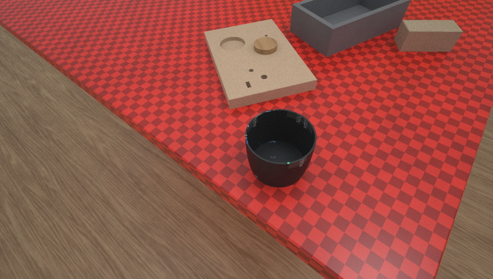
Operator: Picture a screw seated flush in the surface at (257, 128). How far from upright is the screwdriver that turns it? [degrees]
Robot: 88
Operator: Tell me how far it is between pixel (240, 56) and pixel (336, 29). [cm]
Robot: 15.0
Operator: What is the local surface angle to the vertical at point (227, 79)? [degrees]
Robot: 90
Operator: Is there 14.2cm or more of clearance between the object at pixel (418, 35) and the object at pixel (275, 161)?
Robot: Yep.
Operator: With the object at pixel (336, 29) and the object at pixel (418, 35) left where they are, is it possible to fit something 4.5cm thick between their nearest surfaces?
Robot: Nope.
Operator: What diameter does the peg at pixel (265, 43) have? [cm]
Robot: 3.8
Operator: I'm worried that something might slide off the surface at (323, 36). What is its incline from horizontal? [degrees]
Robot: 90
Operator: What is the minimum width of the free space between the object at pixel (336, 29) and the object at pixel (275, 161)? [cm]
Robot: 19.0
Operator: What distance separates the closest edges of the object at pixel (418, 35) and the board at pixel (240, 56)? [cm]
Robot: 17.0
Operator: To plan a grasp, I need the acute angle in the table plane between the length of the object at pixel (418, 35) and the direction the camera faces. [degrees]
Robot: 82
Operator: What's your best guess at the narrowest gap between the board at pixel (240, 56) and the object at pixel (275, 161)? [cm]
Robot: 6.8
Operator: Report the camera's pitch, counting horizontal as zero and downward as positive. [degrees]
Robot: 51
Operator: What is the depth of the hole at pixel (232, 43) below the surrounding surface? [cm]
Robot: 0.7
